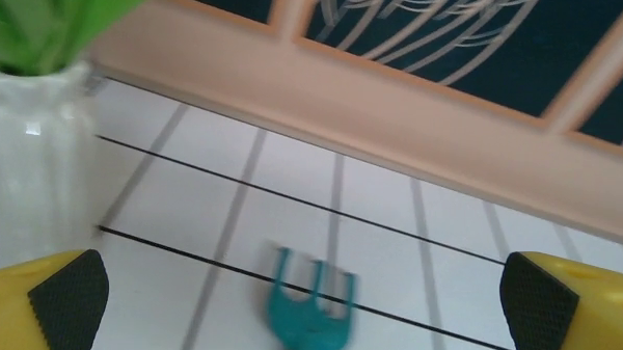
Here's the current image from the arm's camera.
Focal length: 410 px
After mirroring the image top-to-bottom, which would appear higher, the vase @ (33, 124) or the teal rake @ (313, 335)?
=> The teal rake
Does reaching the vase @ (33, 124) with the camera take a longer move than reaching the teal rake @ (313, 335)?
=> No
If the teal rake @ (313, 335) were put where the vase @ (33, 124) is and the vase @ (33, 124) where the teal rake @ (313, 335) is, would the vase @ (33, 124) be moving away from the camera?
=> Yes
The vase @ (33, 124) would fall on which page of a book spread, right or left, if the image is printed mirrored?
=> Right
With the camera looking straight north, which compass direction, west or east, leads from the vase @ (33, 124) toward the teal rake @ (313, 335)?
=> East
